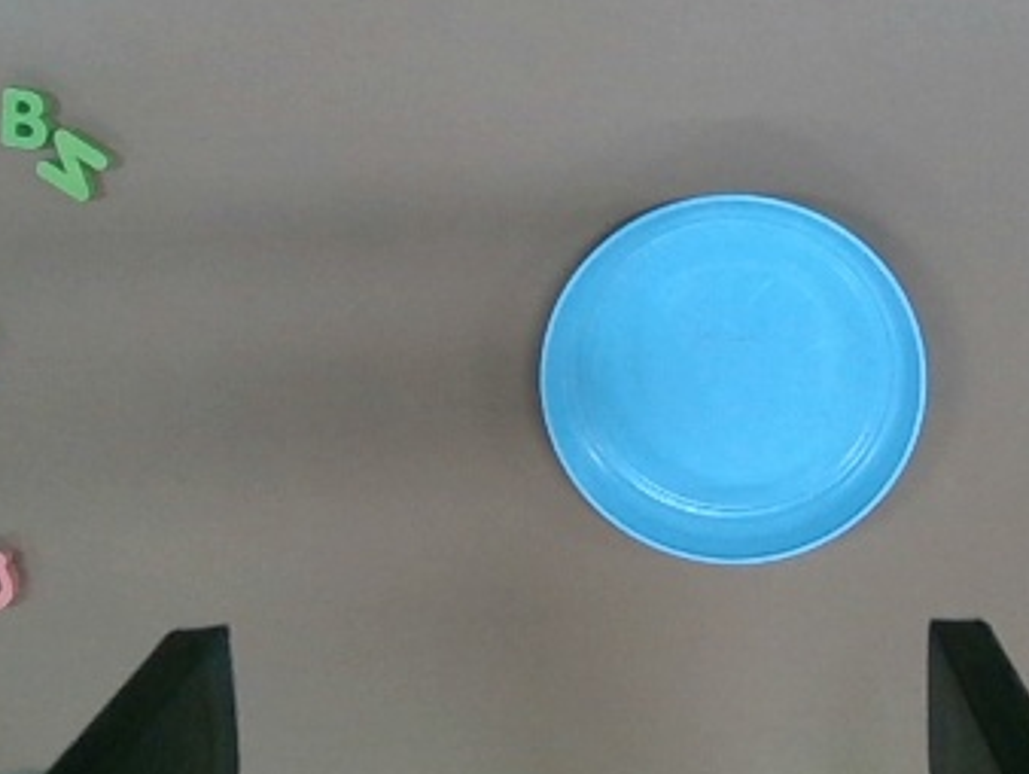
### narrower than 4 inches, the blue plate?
No.

